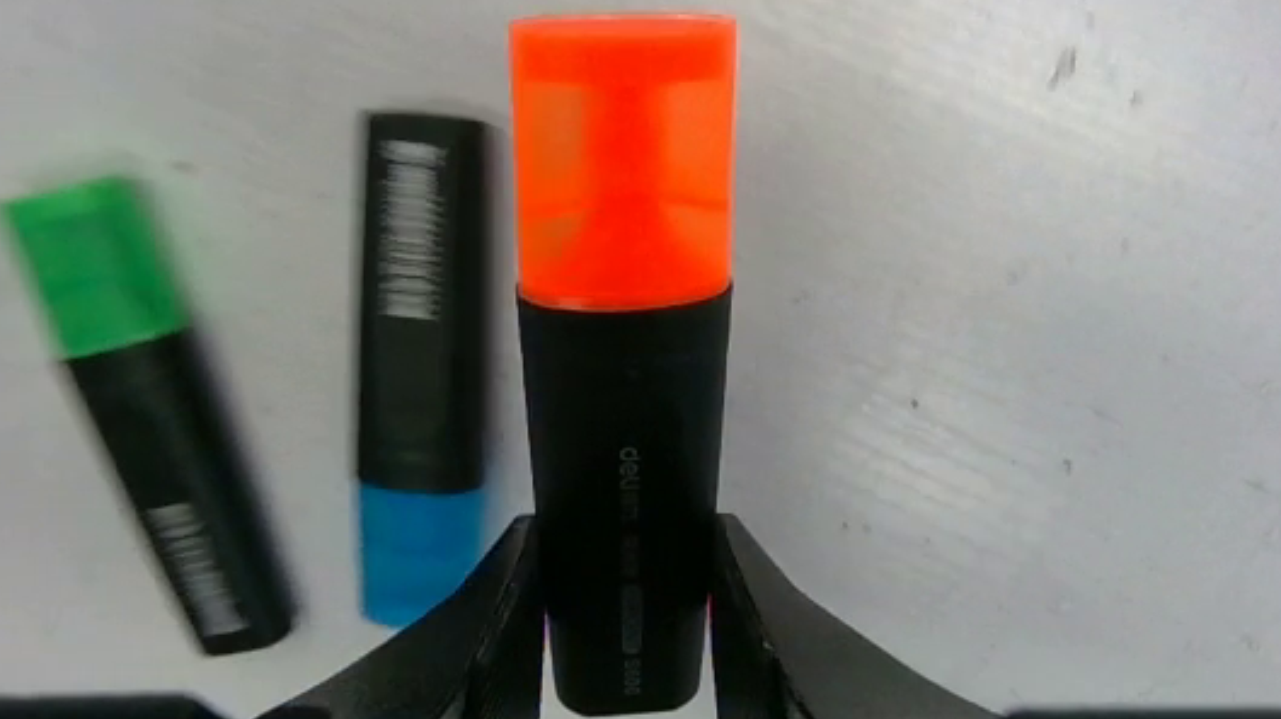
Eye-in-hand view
Q1. Quick one: is the orange-capped highlighter under 0.059 m wide? Answer yes or no.
A1. Yes.

Q2. Estimate how far from the lens the orange-capped highlighter is.
A2. That's 0.101 m.

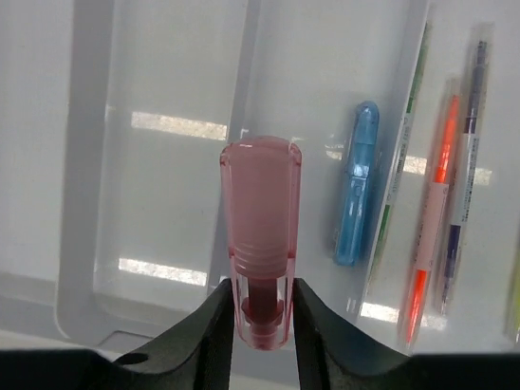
Q3. Quick one: is the pink highlighter seen at (258, 166) under 0.04 m wide? Answer yes or no.
A3. Yes.

Q4. Estimate how far from the lens the translucent orange highlighter seen at (434, 208) is.
A4. That's 0.202 m.

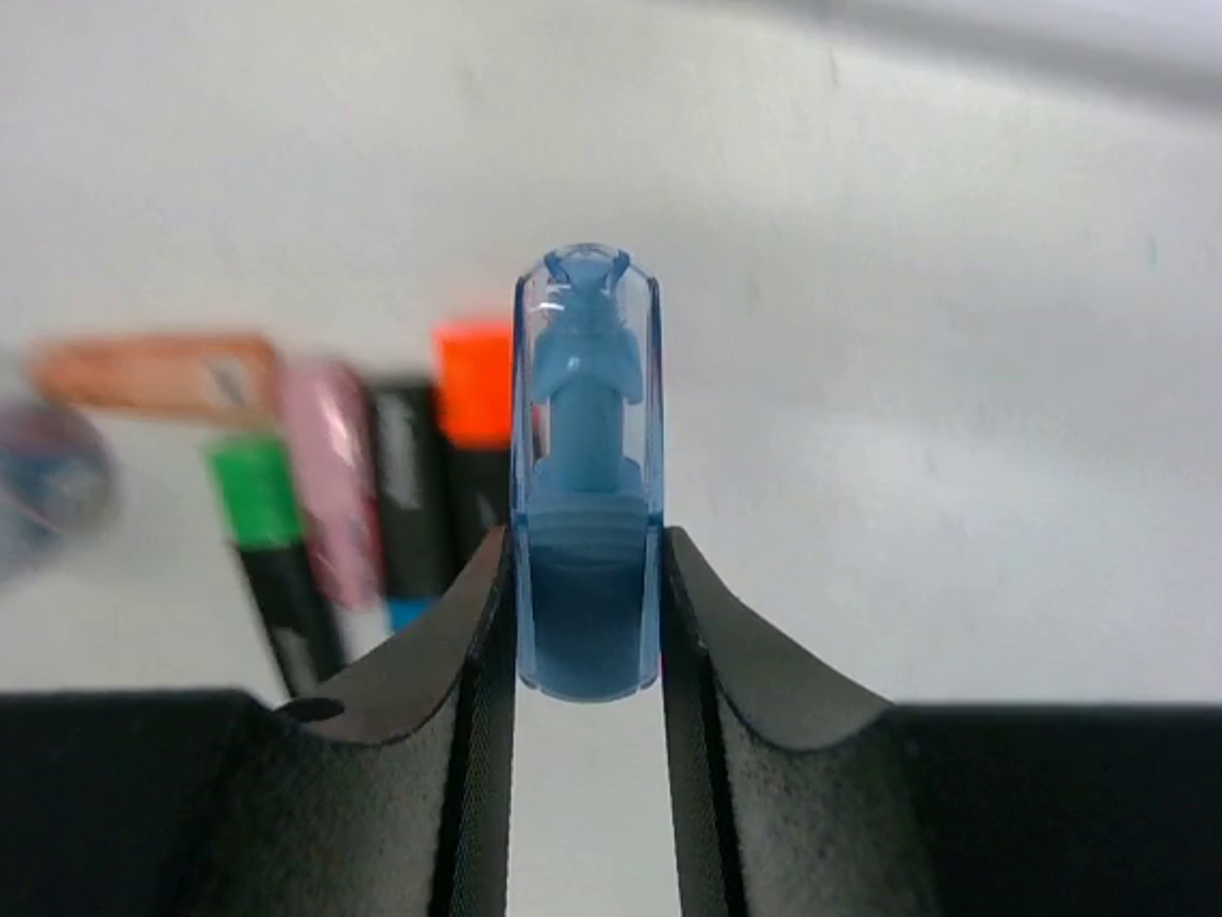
Q5. Estimate how far from the lens the blue cap seen at (587, 318) is.
A5. That's 0.127 m.

